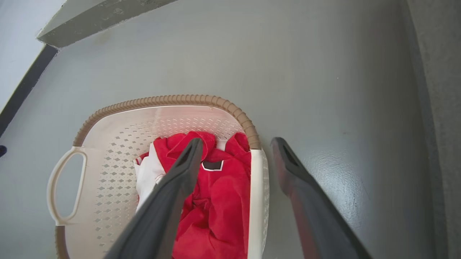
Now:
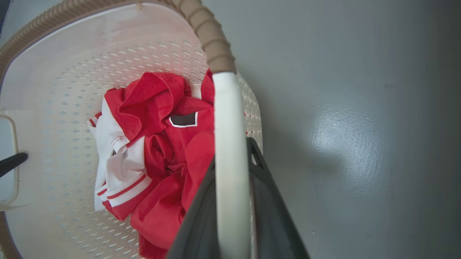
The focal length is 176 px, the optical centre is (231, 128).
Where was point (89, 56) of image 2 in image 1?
[155, 120]
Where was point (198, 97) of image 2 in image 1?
[222, 149]
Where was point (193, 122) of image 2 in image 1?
[219, 167]
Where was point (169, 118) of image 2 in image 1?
[202, 163]
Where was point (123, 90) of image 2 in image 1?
[166, 140]
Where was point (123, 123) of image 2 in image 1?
[165, 164]
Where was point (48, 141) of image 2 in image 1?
[105, 178]
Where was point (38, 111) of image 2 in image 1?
[105, 155]
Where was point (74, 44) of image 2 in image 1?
[150, 114]
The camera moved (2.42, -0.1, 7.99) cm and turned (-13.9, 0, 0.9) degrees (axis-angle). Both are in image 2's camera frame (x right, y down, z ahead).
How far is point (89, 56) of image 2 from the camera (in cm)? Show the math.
In image 1: (155, 120)
Lens distortion: too large to triangulate
Depth ≈ 15.9 cm
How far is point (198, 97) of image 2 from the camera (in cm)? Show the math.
In image 1: (222, 149)
Lens distortion: small
Without the rotation = (222, 149) rotated by (13.9, 0, -0.9) degrees = (222, 106)
Disparity in x = 222 - 198 = 24 px
Pixels from centre = 222 - 231 = -9 px
Depth = (focal length * move right - pixels from centre * move ahead) / disparity = (176 * 2.42 - (-9) * 7.99) / 24 = (425.92 - (-71.91)) / 24 = 497.83 / 24 = 20.7 cm
